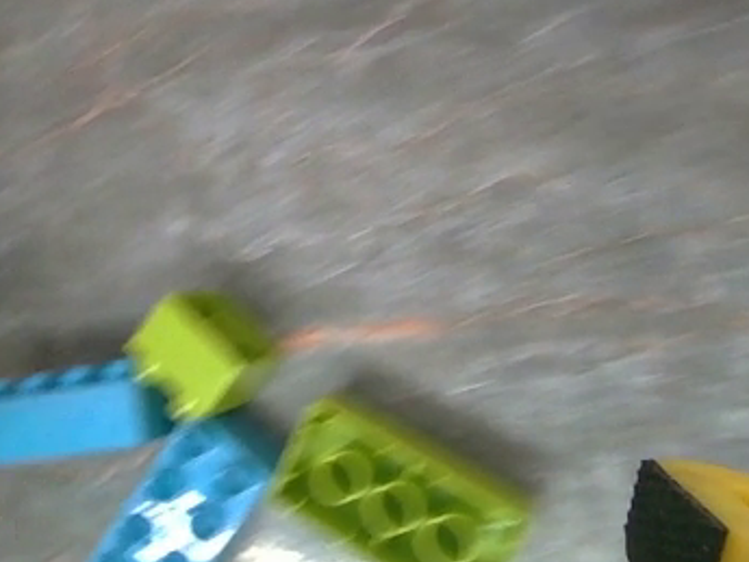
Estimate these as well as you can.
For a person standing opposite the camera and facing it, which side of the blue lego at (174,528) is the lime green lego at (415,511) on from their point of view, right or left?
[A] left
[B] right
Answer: A
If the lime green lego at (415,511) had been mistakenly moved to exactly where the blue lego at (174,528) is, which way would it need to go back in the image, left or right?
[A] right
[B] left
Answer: A
